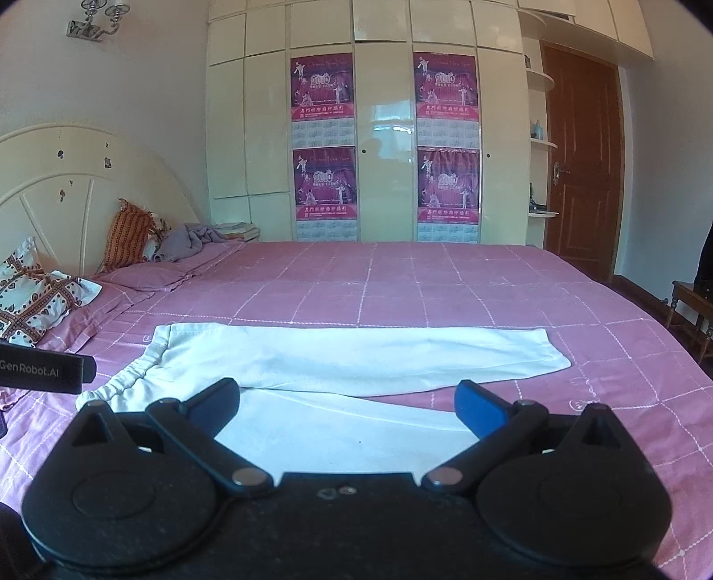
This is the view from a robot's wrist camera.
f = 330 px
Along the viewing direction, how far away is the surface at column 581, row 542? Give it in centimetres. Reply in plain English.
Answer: Looking through the camera, the surface at column 581, row 542 is about 3.3 cm away.
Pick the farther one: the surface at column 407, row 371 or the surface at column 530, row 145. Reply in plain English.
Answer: Of the surface at column 407, row 371 and the surface at column 530, row 145, the one farther from the camera is the surface at column 530, row 145.
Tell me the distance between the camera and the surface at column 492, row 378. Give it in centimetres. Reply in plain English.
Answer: The distance from the camera to the surface at column 492, row 378 comes out to 53.5 cm.
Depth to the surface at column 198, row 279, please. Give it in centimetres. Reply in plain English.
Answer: The surface at column 198, row 279 is at a depth of 108.8 cm.
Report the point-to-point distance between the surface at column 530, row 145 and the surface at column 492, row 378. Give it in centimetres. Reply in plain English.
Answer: The surface at column 530, row 145 and the surface at column 492, row 378 are 182.9 cm apart.
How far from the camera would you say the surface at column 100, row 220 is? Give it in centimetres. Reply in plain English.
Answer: The surface at column 100, row 220 sits 107.3 cm from the camera.
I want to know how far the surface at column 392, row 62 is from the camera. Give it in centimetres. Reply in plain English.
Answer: In camera coordinates, the surface at column 392, row 62 has a depth of 159.3 cm.
